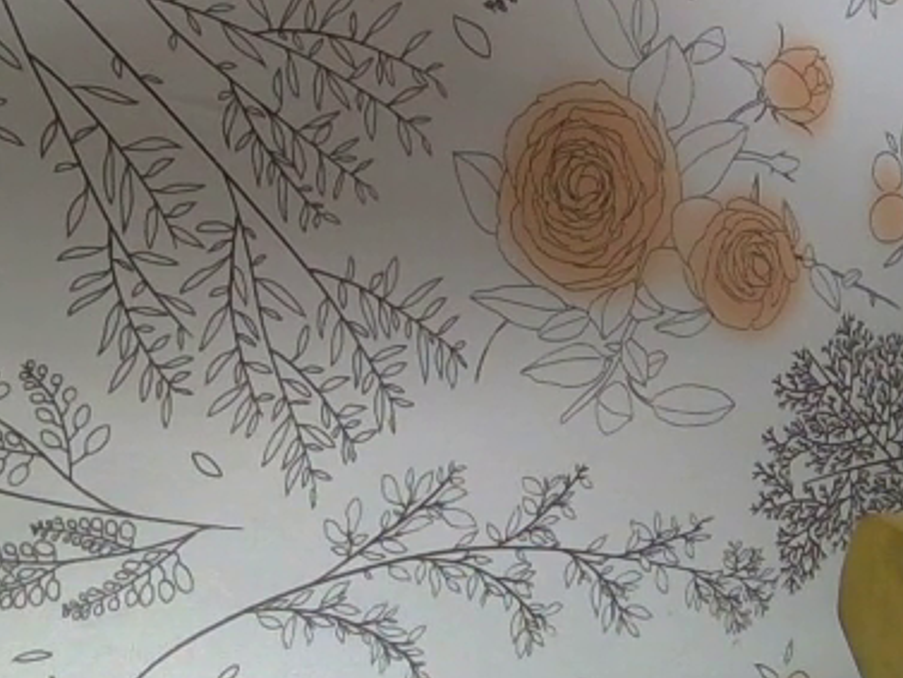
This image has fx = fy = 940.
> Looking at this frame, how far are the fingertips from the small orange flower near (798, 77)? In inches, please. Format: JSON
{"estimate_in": 5.8}
